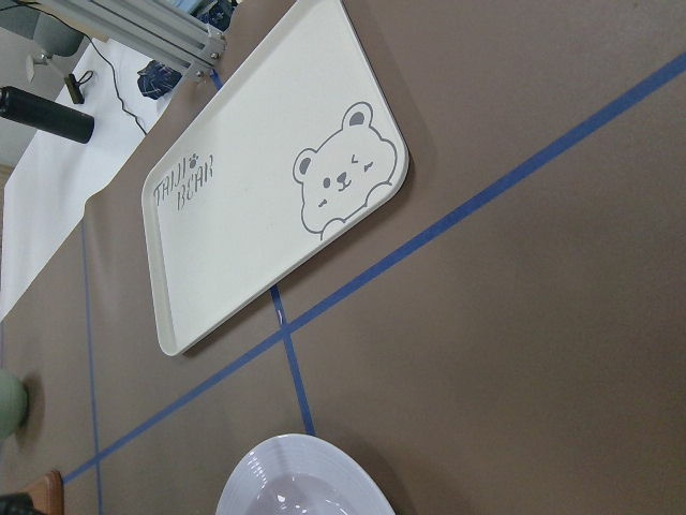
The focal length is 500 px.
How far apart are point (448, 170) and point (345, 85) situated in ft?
0.49

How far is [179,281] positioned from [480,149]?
1.300ft

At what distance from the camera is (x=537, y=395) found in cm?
30.5

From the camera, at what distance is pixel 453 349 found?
34.8cm

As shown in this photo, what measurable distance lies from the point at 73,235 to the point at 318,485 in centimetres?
69.6

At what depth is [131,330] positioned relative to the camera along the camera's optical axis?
0.66m

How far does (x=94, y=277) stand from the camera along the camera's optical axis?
770 mm

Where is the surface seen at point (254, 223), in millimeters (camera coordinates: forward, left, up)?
(518, 94, 34)

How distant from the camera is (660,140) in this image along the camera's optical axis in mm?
284

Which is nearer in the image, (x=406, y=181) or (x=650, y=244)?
(x=650, y=244)

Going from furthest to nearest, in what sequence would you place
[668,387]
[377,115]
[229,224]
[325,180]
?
[229,224] > [325,180] > [377,115] > [668,387]

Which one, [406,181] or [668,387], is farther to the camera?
[406,181]

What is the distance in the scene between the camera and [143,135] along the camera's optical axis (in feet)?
3.28

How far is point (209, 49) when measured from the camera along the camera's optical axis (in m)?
0.61

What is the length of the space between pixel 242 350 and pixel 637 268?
1.177 feet

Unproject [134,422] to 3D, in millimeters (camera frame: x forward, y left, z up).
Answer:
(621, 263, -208)

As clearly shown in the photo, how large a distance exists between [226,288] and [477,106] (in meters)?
0.31

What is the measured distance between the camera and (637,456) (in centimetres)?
26.6

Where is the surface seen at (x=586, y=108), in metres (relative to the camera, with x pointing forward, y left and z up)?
(0.315, -0.154, 0.093)

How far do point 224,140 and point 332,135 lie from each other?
181mm

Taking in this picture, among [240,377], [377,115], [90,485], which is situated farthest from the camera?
[90,485]

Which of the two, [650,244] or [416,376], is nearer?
[650,244]

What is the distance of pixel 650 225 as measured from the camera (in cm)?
28.0
